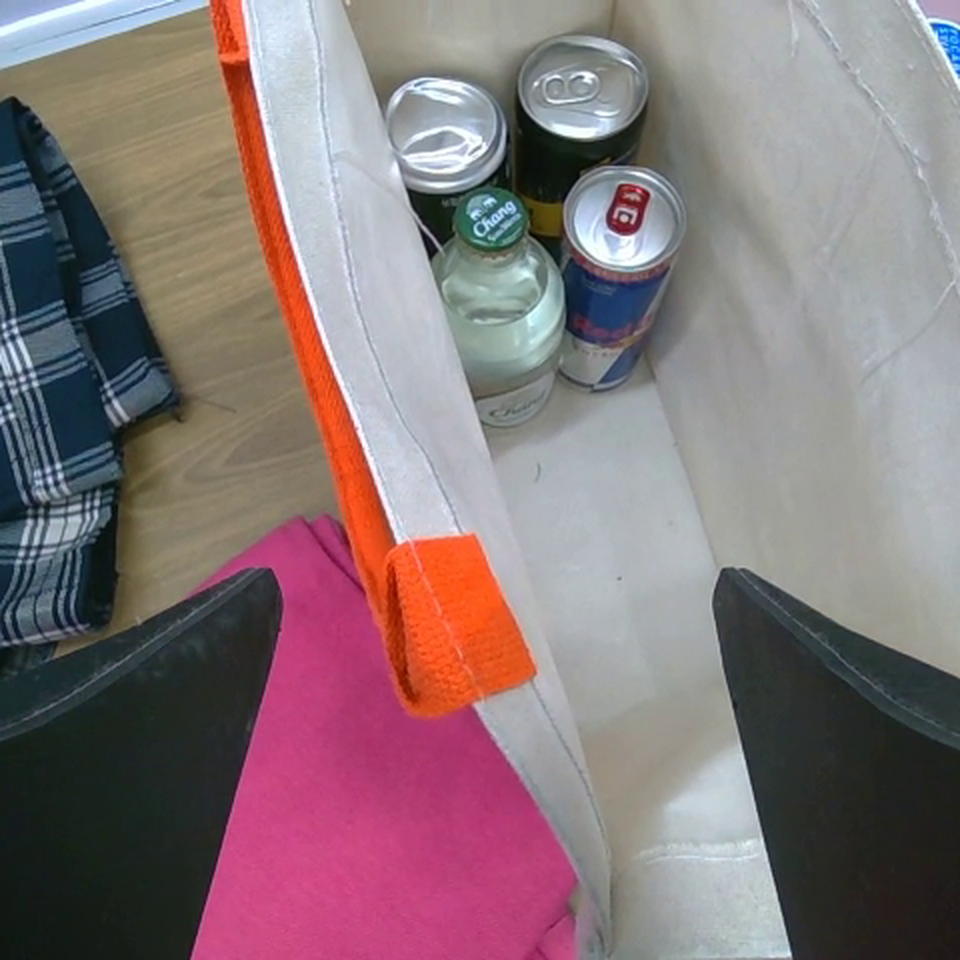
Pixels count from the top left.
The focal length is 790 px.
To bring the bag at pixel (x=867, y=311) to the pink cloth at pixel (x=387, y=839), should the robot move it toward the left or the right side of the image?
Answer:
Left.
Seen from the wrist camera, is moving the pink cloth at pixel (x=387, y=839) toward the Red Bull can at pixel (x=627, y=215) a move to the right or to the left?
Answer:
Right.
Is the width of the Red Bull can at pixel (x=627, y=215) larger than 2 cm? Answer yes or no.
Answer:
Yes.
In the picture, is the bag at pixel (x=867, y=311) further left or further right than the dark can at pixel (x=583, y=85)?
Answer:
Right.
